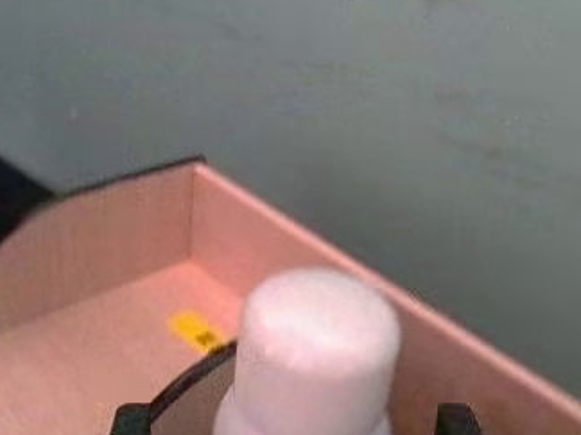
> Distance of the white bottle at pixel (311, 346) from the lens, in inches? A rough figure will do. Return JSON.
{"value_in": 6}
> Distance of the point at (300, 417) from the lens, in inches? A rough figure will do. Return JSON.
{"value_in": 6}
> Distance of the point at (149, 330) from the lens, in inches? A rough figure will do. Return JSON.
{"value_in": 12}
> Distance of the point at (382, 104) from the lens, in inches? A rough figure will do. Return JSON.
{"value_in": 13}
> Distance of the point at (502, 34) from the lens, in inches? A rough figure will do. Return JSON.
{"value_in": 11}
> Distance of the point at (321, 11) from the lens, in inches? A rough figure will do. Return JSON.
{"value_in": 14}
